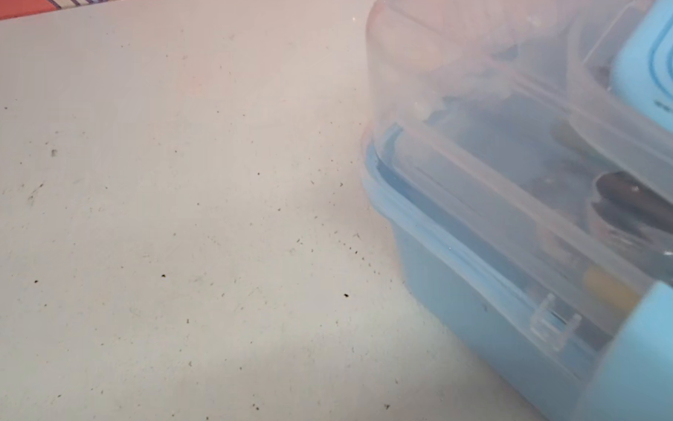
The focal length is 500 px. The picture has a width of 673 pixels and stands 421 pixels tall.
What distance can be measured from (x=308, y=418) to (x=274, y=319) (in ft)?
0.156

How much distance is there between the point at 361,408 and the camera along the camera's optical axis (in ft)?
0.658

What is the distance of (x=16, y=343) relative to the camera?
10.24 inches

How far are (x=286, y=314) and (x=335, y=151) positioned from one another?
0.098 m

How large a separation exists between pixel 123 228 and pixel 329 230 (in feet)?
0.366

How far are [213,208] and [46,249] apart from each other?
8.6cm

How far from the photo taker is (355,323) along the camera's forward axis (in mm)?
225

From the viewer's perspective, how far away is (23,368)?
251 millimetres

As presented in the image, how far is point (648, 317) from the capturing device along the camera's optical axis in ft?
0.290

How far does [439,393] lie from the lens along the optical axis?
19.6 cm

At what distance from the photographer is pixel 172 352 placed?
0.779ft

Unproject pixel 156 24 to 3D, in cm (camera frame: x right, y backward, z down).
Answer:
(-12.9, -41.5, -13.0)

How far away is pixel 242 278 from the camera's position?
0.253 meters

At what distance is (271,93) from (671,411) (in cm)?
29.3

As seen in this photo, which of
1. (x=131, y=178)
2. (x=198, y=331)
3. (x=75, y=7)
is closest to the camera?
(x=198, y=331)

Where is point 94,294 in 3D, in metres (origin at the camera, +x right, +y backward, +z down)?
(-0.113, -0.267, 0.039)

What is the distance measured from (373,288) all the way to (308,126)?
118 mm

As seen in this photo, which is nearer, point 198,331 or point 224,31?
point 198,331

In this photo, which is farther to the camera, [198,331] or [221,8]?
[221,8]

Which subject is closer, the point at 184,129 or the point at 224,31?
the point at 184,129

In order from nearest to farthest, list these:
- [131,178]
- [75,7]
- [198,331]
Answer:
[198,331] < [131,178] < [75,7]

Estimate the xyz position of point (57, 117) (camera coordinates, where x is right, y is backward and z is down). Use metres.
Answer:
(-0.173, -0.365, -0.055)

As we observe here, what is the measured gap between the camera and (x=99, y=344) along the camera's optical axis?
0.818 feet
